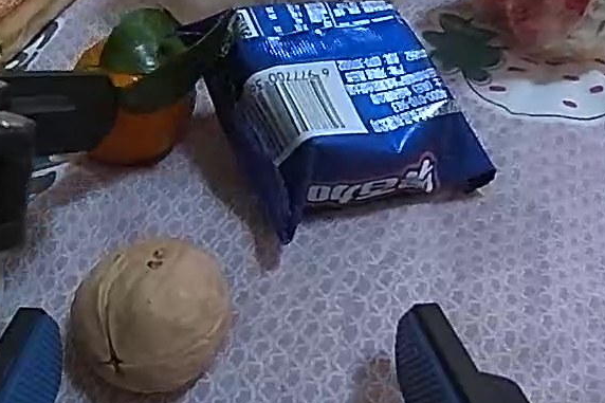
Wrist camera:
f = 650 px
- Which side edge of the image does the blue snack pack fail to be nearer to than the walnut, right or left?
= left
- Does a push to the left in the image carry the walnut toward or away from the blue snack pack?
= away from
